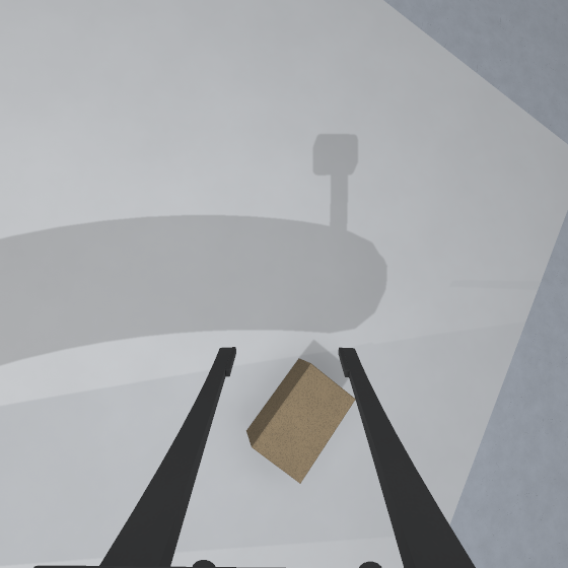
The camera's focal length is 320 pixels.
I want the one farther from the camera, point (501, 413) or point (187, 325).
Point (501, 413) is the more distant one.

I want the one farther from the camera, the box at (299, 419) or point (447, 158).
Point (447, 158) is the more distant one.

I want the one farther from the camera, point (455, 277) or point (132, 141).
Point (455, 277) is the more distant one.

distance from camera to point (158, 337), in m? Round it.
Depth: 0.28 m.

Depth reading at point (79, 156), in m? Round it.
0.28 m from the camera.

